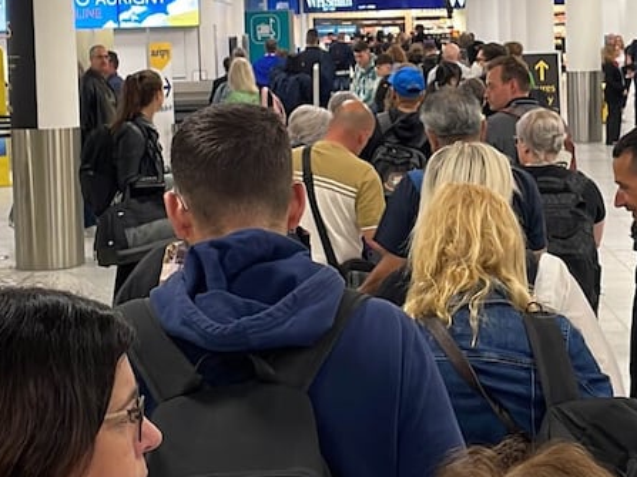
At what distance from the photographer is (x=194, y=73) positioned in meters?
18.7

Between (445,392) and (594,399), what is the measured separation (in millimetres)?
511

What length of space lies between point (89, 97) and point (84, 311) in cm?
1074

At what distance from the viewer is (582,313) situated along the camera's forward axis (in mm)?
3396

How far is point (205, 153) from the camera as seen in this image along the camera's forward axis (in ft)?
7.78

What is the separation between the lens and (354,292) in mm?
2128

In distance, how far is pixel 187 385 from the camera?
2.00 metres

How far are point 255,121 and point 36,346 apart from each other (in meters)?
1.14

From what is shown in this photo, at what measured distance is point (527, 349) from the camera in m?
2.71

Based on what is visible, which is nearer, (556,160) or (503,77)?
(556,160)

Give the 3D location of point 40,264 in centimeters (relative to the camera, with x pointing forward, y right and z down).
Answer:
(1119, -232, 21)

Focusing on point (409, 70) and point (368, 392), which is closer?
point (368, 392)

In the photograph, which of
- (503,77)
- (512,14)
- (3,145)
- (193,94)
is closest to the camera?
(503,77)

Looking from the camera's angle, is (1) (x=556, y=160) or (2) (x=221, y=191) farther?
(1) (x=556, y=160)

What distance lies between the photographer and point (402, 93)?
24.0 ft

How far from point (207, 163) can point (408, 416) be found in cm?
60

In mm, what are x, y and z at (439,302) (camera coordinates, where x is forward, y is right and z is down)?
(2777, 255, 135)

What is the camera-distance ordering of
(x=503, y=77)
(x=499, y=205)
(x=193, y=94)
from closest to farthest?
(x=499, y=205) < (x=503, y=77) < (x=193, y=94)

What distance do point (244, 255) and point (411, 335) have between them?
301 mm

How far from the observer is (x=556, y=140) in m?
5.01

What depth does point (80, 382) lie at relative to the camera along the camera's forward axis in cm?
136

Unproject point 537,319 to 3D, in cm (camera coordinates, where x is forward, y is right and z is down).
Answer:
(273, 46, 17)

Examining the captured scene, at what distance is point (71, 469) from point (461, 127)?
13.4 ft
